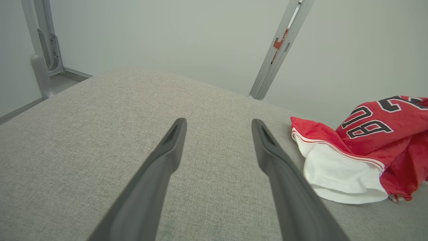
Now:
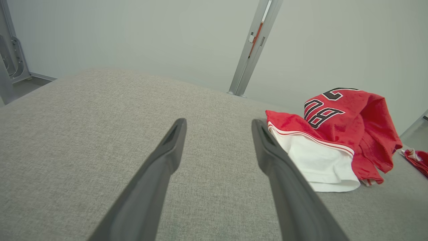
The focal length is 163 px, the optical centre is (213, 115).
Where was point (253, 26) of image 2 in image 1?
[278, 32]
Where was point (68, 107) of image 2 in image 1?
[109, 102]
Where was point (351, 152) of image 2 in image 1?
[381, 166]
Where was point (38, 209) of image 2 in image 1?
[88, 193]
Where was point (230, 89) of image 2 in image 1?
[250, 93]
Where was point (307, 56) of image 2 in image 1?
[333, 64]
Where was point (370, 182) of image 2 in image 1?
[397, 198]
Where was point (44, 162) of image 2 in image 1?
[92, 151]
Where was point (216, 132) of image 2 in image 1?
[243, 135]
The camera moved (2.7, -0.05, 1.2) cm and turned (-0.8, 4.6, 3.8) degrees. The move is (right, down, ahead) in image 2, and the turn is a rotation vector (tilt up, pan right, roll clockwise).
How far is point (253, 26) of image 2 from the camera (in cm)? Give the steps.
Same point in image 1: (278, 32)
Lens distortion: small
Without the rotation = (278, 32) rotated by (0.8, -4.6, -3.8) degrees = (258, 28)
Shift in x = 258 − 253 = 5 px, too small to triangulate
Depth by eye ≈ 61.9 cm
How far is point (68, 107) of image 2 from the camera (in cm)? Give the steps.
Same point in image 1: (109, 102)
Lens distortion: too large to triangulate
Depth by eye ≈ 24.7 cm
